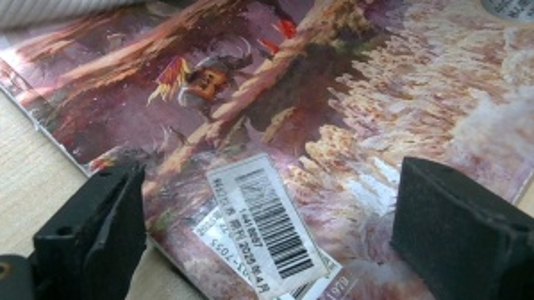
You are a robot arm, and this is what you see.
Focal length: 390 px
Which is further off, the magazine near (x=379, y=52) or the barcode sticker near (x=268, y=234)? The more distant is the magazine.
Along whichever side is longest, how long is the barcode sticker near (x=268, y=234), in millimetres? I'd guess 39 millimetres.
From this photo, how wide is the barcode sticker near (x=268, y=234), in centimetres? Just about 1.9 centimetres.
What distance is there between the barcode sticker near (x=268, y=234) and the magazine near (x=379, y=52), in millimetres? About 82 millimetres apart.
